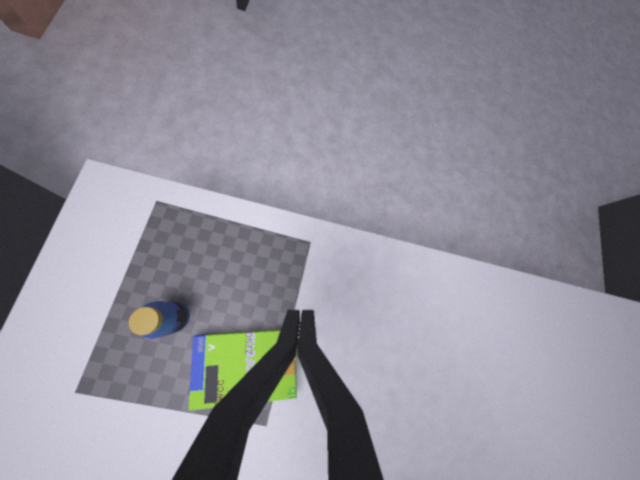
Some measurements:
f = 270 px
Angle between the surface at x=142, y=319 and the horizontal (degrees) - 0 degrees
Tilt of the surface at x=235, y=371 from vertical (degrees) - 90 degrees
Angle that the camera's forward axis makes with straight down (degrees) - 17 degrees
